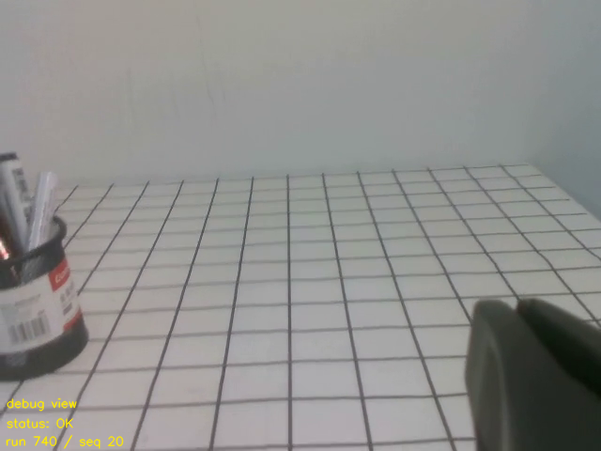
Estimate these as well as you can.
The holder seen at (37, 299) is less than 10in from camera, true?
no
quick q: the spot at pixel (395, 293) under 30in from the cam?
yes
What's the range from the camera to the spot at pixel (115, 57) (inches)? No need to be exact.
approximately 28in
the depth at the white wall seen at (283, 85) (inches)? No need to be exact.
approximately 28in
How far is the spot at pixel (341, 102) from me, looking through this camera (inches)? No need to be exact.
approximately 29in
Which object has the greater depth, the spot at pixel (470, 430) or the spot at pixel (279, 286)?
the spot at pixel (279, 286)
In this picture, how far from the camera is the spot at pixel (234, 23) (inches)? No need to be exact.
approximately 27in
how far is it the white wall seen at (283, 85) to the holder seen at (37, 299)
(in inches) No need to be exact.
approximately 17in
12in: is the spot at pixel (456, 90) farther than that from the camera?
yes
